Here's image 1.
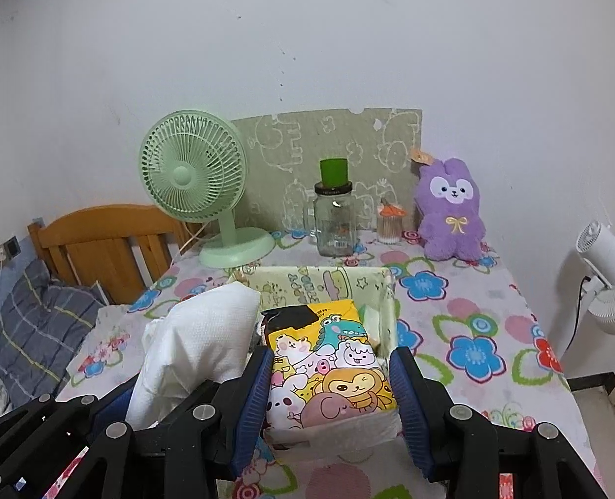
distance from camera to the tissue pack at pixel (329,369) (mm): 109
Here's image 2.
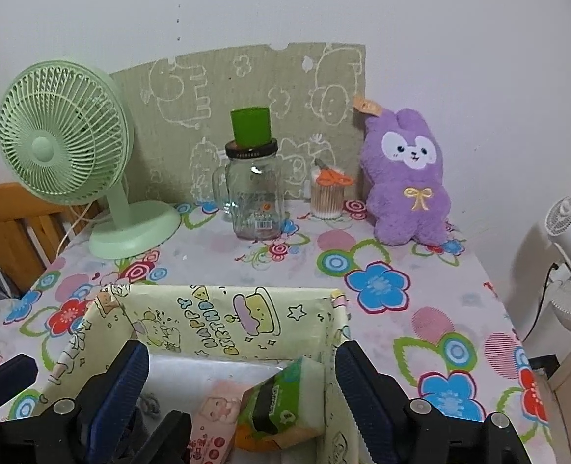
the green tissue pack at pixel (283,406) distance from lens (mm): 163
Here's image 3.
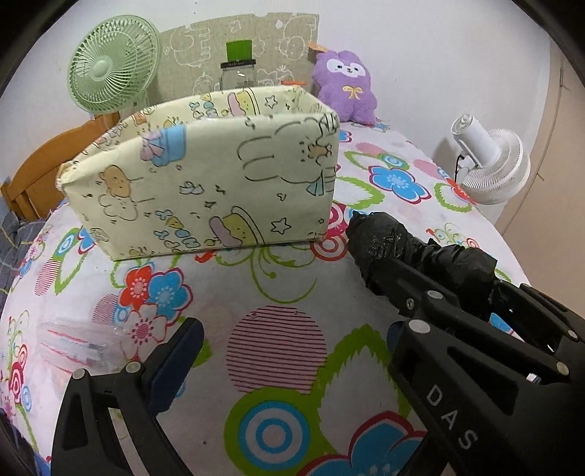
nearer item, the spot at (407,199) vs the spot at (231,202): spot at (231,202)
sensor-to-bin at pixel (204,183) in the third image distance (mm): 117
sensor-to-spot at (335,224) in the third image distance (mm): 189
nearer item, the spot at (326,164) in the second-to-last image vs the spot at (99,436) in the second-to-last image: spot at (99,436) in the second-to-last image
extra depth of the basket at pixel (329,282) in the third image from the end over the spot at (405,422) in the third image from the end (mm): 290
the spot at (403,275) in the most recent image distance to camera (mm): 100
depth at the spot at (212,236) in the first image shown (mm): 774
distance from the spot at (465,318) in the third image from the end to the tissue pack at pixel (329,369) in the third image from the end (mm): 360
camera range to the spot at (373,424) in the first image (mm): 94
